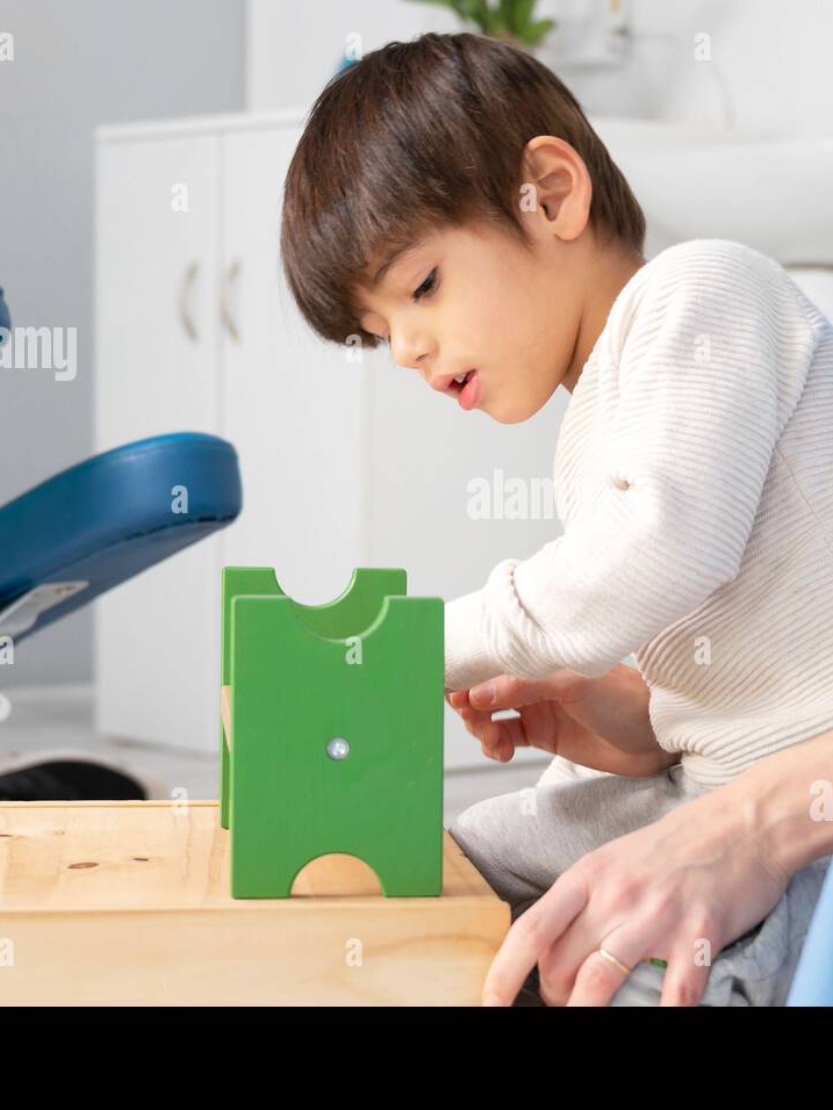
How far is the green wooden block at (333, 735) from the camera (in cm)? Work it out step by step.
Endpoints: (389, 568), (391, 898)
Actual size ≈ 14.7 cm
Size in the image = √((391 - 389)² + (898 - 568)²) = 330 px
Focal length ≈ 1690 px
Depth = focal length × actual size / size in the image = 1690 × 14.7 / 330 = 75.3 cm
